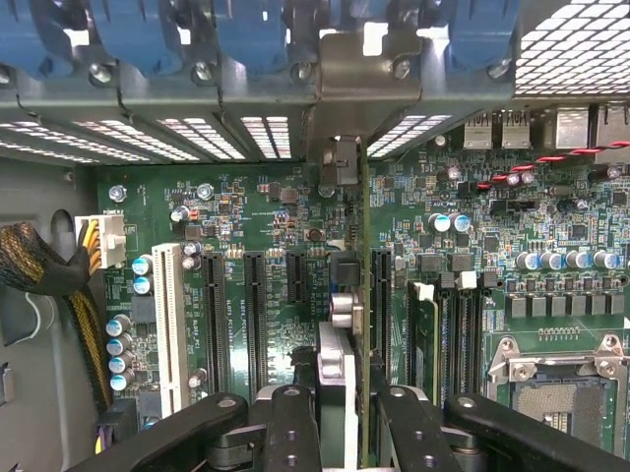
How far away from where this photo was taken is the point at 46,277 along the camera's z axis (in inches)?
4.94

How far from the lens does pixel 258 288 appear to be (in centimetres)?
19.0

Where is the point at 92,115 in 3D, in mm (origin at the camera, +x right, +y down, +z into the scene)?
(-50, -28, 87)

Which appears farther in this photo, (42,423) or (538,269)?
(538,269)

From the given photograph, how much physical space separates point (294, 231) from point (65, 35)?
13.0 centimetres

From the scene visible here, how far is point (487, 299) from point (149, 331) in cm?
17.2

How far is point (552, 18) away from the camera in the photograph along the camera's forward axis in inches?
3.55

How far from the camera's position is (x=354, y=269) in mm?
128

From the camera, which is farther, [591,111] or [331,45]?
[591,111]

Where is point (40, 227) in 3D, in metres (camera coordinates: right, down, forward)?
(-0.111, -0.005, 0.156)

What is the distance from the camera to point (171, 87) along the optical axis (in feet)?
0.26

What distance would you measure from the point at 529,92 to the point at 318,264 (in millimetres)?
116

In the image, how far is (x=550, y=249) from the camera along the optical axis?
0.20 meters

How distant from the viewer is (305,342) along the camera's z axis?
19.5cm

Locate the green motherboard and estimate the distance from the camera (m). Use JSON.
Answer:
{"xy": [275, 216], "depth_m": 0.190}

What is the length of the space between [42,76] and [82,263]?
89 millimetres

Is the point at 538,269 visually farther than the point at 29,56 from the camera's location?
Yes

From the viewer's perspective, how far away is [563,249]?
0.648 feet

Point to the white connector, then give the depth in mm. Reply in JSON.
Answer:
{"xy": [111, 242], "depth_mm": 170}
